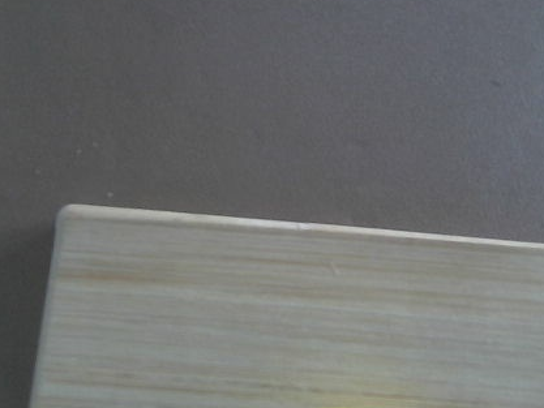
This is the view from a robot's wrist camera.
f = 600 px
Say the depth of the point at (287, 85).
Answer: 18.5 cm
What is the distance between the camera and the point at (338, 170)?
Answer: 18.1 cm
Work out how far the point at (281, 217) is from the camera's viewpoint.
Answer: 17.8 cm
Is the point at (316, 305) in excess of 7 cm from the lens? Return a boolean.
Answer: True
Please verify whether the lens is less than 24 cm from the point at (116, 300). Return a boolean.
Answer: True
